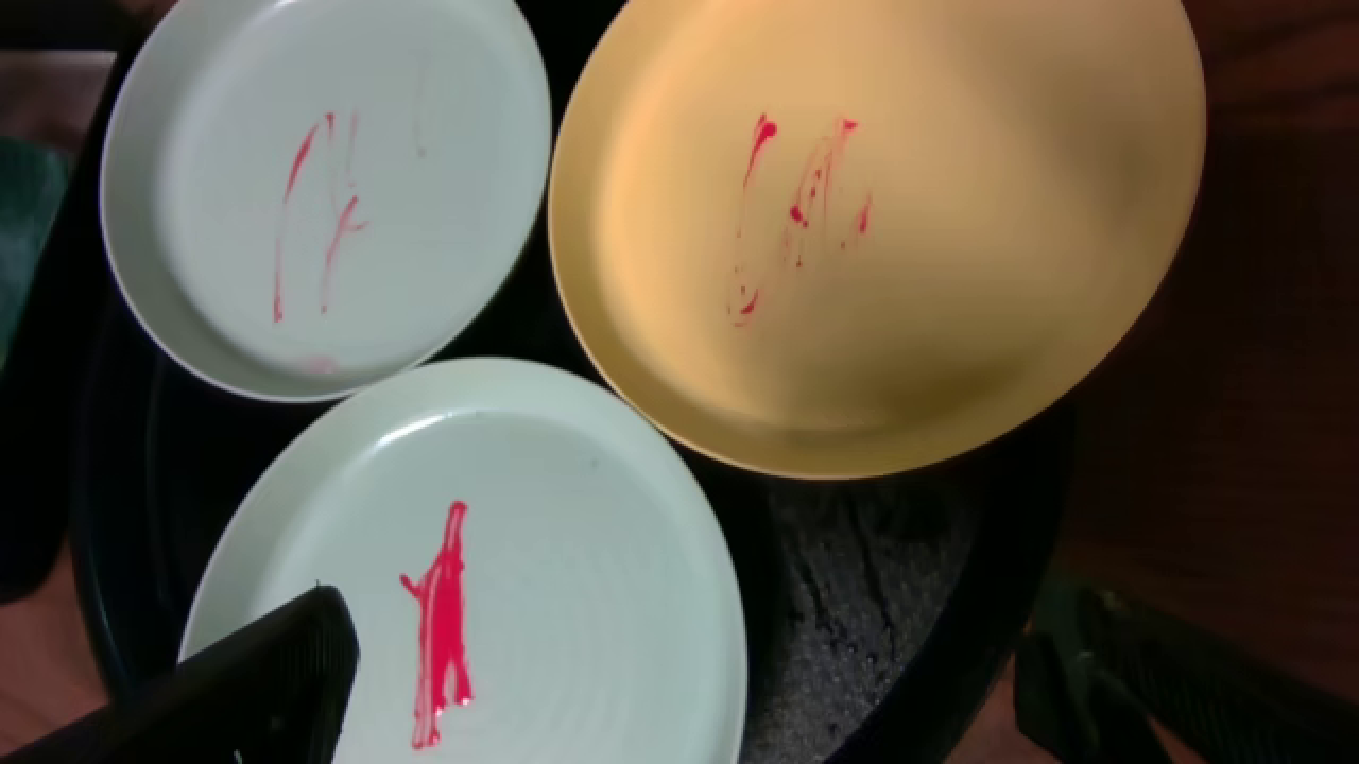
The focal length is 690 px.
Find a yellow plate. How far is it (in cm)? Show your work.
Pixel: (892, 213)
Opposite edges: (551, 239), (1181, 239)
Apparent size = 1181 - 551 = 630 px
Actual size ≈ 17.4 cm
Depth = focal length · actual size / apparent size = 690 · 17.4 / 630 = 19.1 cm
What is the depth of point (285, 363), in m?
0.263
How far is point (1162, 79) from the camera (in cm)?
16.4
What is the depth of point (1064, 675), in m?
0.088
